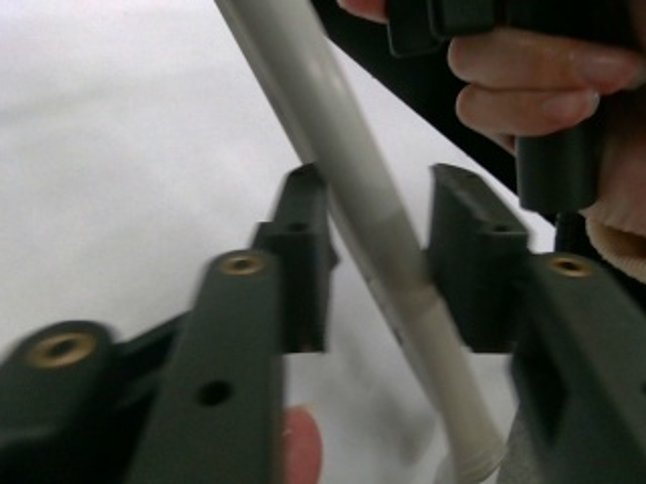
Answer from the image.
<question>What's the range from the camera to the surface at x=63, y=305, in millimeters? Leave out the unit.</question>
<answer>178</answer>
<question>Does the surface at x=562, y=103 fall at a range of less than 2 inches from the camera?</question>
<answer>no</answer>
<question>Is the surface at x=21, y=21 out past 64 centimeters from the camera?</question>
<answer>no</answer>
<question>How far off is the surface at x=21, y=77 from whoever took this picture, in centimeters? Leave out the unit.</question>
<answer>24.3</answer>
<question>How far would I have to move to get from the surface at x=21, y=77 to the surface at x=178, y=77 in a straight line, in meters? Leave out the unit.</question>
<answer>0.092</answer>
